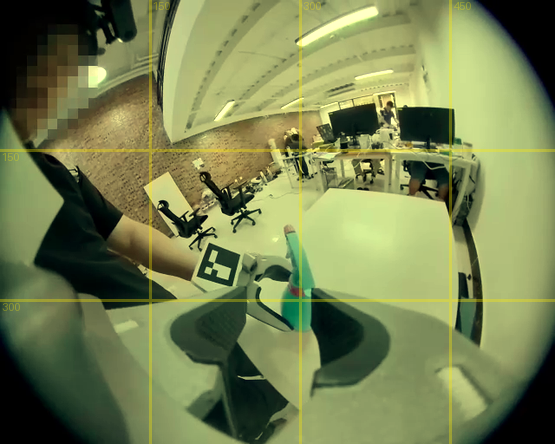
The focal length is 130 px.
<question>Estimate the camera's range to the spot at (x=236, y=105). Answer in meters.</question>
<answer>3.07</answer>
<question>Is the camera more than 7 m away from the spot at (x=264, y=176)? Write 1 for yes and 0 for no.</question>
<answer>0</answer>
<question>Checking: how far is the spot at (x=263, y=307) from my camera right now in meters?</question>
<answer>0.19</answer>
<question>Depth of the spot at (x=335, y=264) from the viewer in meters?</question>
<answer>0.35</answer>
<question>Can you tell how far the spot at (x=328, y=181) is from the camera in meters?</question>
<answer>1.93</answer>
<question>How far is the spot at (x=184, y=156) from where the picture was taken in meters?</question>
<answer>3.19</answer>
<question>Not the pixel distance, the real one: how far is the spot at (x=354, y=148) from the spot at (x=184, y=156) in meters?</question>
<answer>4.33</answer>
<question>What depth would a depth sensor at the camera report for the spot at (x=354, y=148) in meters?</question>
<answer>1.37</answer>
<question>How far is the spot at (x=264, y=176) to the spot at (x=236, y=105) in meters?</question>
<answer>2.43</answer>
